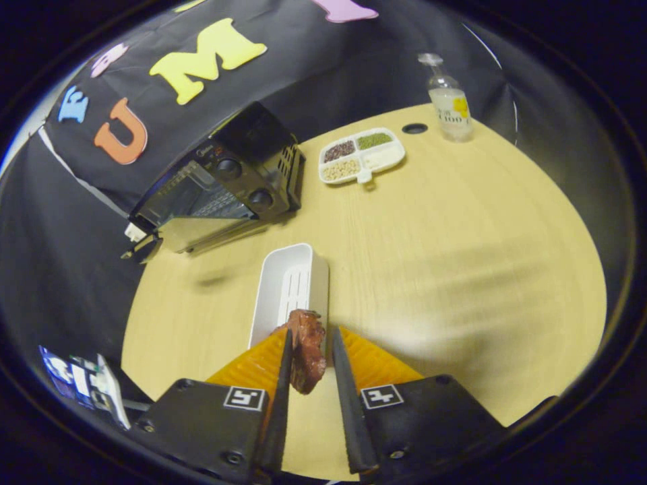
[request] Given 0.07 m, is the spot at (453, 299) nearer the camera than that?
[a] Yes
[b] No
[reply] [b]
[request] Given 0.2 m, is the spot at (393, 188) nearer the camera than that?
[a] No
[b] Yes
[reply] [a]
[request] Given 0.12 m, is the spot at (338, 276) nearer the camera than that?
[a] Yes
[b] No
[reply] [b]
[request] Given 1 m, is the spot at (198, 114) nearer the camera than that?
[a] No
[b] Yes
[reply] [b]
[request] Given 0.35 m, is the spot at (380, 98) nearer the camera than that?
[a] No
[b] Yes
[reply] [a]
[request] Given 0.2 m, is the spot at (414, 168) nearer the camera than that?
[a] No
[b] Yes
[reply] [a]
